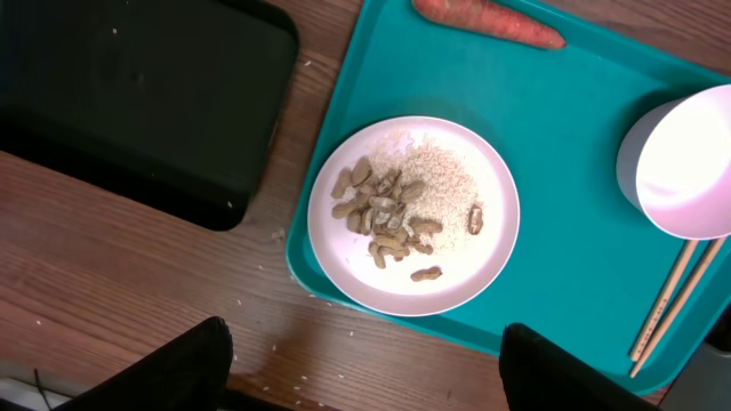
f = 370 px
### Which side, right or left, should the arm veer to deliberately nudge the carrot? Answer in JSON.
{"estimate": "right"}

### Which way should the gripper move sideways to back away from the carrot, right or left, from the camera's view? Answer in JSON.
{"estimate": "left"}

